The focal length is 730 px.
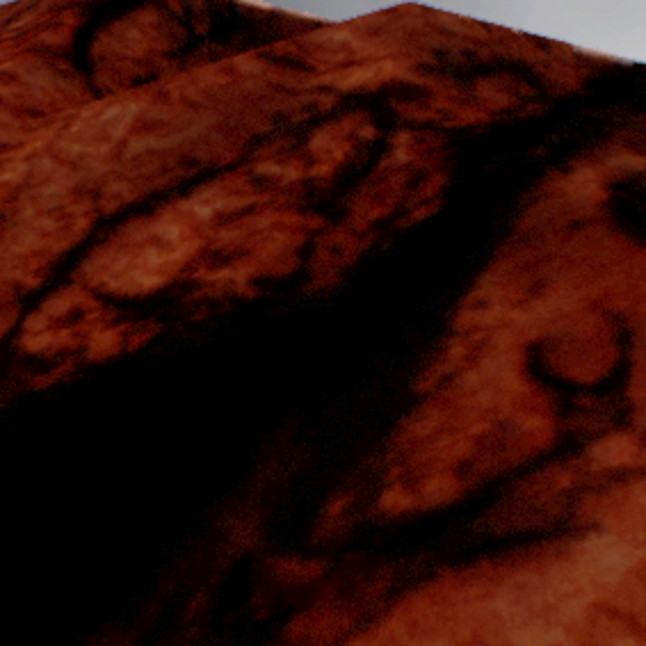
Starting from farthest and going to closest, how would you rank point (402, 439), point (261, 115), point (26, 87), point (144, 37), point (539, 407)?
point (144, 37)
point (26, 87)
point (261, 115)
point (402, 439)
point (539, 407)

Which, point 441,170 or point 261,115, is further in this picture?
point 261,115

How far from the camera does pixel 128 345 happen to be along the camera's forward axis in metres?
4.52

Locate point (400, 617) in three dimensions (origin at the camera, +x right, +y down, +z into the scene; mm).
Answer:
(407, 1531, 3588)

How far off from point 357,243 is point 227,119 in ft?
4.33

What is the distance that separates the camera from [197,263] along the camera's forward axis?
184 inches

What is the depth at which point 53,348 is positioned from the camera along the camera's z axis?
476cm

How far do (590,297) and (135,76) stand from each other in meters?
4.23

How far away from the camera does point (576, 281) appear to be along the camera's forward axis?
168 inches

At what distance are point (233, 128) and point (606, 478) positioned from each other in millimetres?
3412

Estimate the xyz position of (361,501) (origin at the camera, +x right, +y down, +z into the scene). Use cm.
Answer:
(24, 106, 419)

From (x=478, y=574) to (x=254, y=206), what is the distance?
2619mm

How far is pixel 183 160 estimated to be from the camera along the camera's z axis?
529 centimetres

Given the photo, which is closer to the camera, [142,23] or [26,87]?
[26,87]

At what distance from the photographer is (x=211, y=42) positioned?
686 centimetres

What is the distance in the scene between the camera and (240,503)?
4.74m

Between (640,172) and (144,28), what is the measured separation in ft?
14.5

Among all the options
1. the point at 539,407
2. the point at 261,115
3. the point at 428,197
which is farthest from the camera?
the point at 261,115

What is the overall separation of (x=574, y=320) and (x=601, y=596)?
161 cm

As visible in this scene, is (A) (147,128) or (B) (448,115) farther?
(A) (147,128)

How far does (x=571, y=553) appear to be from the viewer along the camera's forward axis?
10.8 feet

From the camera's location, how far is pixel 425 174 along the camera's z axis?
4599 mm

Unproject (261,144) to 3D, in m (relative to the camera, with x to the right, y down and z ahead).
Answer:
(-0.39, -1.14, 5.13)
